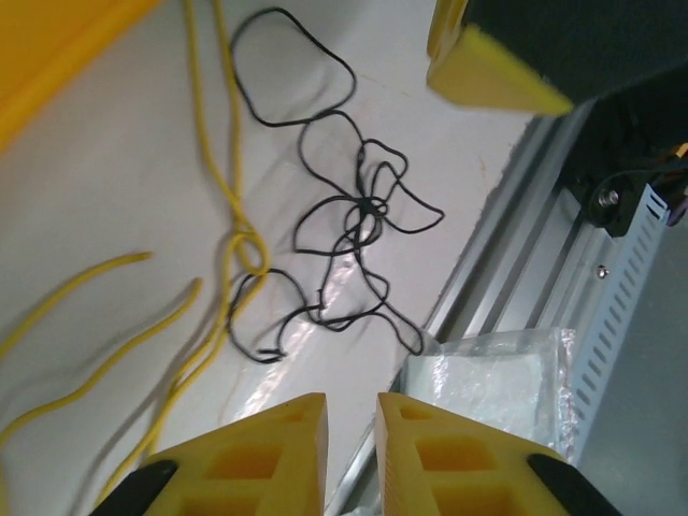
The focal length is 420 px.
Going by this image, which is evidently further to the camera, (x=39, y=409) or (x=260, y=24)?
(x=260, y=24)

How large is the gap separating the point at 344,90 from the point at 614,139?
216 millimetres

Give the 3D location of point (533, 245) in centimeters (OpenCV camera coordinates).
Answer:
(11.8, -0.7, 26.3)

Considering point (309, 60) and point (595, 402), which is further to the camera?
point (595, 402)

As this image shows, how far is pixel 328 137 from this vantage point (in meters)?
0.20

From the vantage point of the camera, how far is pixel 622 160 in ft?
0.98

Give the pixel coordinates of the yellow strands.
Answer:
(235, 202)

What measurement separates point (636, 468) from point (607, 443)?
0.133 ft

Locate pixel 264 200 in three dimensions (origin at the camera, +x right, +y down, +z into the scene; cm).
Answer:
(-3.4, -2.4, 18.0)

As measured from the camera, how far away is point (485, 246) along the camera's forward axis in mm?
243

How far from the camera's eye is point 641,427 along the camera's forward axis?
0.31m

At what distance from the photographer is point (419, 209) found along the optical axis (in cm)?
22.0

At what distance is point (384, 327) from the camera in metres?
0.20

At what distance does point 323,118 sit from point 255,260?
7.4 cm

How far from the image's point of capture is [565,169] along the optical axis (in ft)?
0.92

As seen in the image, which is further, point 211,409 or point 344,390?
point 344,390

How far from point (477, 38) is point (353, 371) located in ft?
0.48

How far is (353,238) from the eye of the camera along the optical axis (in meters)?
0.20
